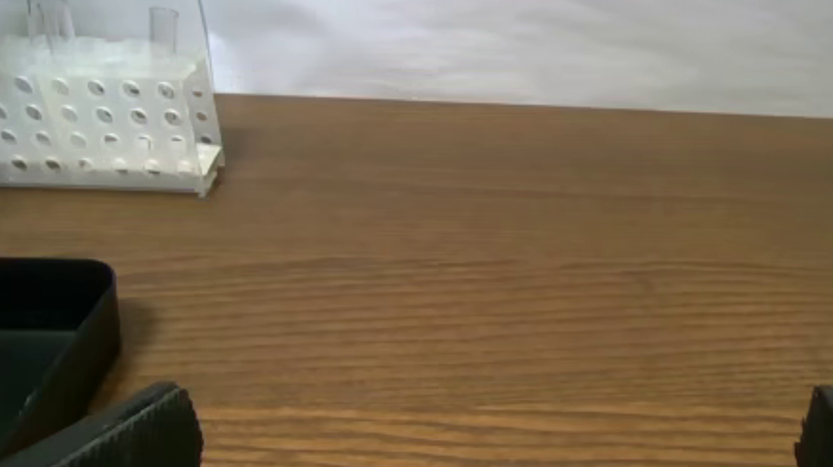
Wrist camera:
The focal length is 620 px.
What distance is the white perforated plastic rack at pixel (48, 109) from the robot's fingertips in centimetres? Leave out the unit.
44.0
